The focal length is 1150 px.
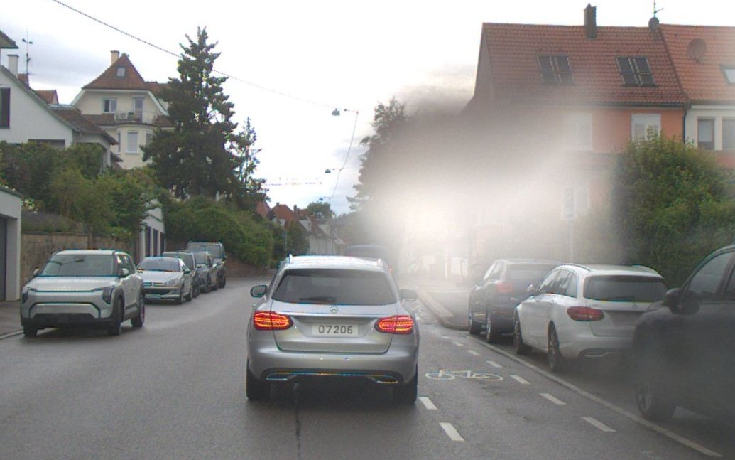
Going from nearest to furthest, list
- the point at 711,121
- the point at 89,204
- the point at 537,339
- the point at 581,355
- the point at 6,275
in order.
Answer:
the point at 581,355 → the point at 537,339 → the point at 6,275 → the point at 89,204 → the point at 711,121

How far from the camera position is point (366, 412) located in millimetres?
11005

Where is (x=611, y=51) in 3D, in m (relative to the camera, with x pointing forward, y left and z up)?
(58.84, -12.47, 8.65)

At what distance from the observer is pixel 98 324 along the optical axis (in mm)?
21579

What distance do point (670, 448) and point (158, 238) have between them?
55.8 metres

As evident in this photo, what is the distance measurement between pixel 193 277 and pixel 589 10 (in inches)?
1222

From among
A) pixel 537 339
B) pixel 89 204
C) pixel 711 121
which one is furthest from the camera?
pixel 711 121

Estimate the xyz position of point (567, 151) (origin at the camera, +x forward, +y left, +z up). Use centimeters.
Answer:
(5541, -964, 361)

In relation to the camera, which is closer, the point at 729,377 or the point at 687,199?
the point at 729,377

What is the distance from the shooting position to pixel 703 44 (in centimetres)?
5821

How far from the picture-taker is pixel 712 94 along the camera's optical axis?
2212 inches

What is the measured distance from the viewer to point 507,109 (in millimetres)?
55878

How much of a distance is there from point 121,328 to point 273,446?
1349 centimetres

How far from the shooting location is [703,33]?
6043 centimetres

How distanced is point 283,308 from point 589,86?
1894 inches

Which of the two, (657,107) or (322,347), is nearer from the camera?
(322,347)

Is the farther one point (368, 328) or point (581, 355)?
point (581, 355)

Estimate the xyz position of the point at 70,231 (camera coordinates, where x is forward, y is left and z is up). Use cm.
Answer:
(4054, 1052, -5)

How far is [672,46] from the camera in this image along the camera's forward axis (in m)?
59.2

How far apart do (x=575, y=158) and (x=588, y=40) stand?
25.1 ft

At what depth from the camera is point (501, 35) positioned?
5944cm

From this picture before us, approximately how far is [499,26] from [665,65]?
859 centimetres

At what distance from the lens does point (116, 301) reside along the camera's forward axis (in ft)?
71.1
